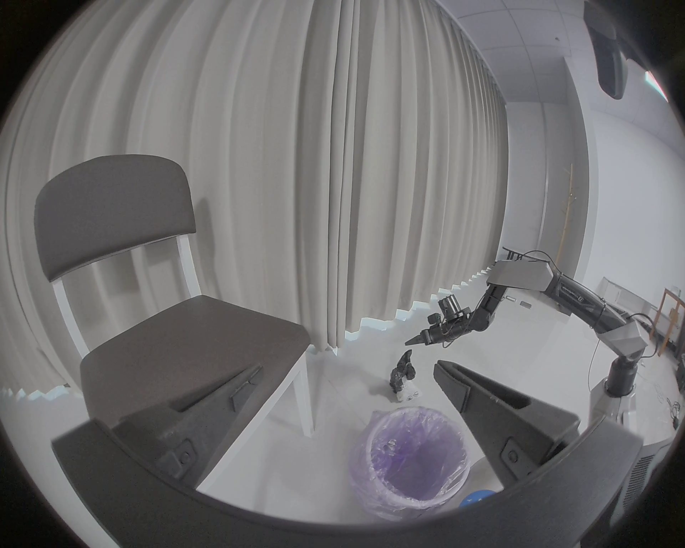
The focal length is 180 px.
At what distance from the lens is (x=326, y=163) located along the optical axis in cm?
57.7

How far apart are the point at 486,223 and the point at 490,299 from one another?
202.2 cm

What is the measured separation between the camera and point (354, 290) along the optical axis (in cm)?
89.5

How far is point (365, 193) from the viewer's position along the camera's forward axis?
749 mm

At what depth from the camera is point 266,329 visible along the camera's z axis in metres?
0.323

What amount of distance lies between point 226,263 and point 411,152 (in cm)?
94.3

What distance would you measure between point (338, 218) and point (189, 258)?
19.82 inches

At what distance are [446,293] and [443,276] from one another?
0.165 metres

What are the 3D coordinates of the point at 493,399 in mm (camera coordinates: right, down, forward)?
(53, 43, 44)

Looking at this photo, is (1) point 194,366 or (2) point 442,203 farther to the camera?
(2) point 442,203

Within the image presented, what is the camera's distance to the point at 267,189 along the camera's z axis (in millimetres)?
542

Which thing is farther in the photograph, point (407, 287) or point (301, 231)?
point (407, 287)

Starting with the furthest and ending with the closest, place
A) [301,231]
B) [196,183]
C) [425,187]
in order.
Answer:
[425,187] → [301,231] → [196,183]

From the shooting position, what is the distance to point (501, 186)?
1811 millimetres

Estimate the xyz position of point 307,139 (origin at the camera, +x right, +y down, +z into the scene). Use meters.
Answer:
(-0.121, -0.477, 0.556)

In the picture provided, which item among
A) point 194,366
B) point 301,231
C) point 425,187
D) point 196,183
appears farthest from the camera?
point 425,187

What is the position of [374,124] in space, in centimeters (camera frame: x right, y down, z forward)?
(14.1, -65.1, 65.7)

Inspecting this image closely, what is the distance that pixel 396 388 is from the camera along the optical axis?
0.605 meters

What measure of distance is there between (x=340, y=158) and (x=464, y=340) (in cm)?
114.5

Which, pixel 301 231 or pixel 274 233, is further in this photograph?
pixel 301 231

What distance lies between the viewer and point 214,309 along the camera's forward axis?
37.0 cm

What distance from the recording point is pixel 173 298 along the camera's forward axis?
0.457 m

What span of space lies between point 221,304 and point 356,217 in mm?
623
